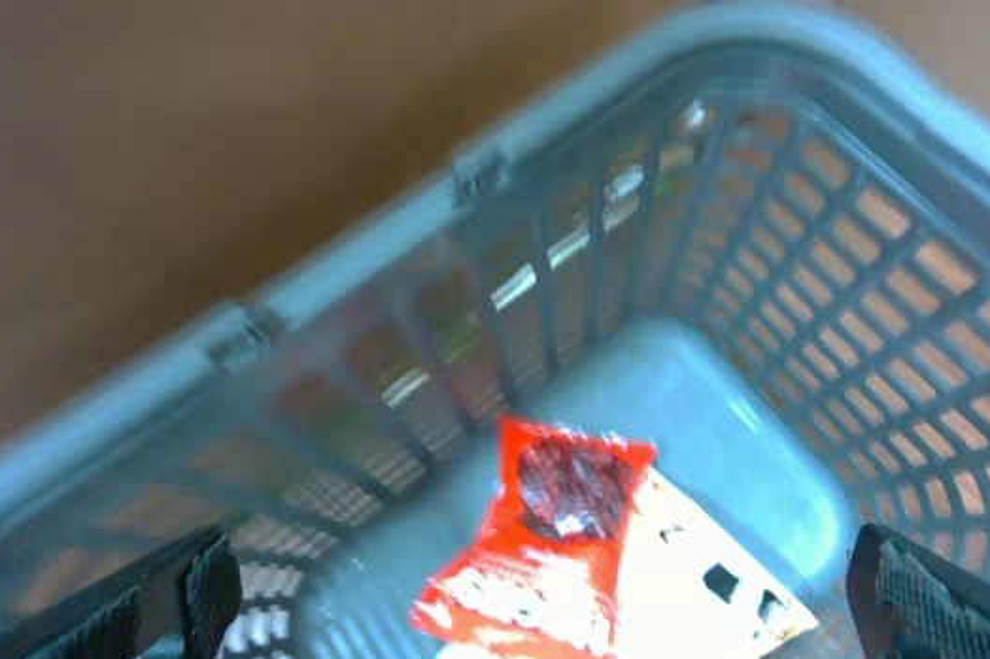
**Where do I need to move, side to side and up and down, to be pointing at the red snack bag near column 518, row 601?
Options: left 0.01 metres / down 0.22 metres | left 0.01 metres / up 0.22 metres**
left 0.01 metres / down 0.22 metres

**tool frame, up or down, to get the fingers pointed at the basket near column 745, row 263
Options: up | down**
down

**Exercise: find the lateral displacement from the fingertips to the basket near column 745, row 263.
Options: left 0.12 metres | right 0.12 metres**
right 0.12 metres

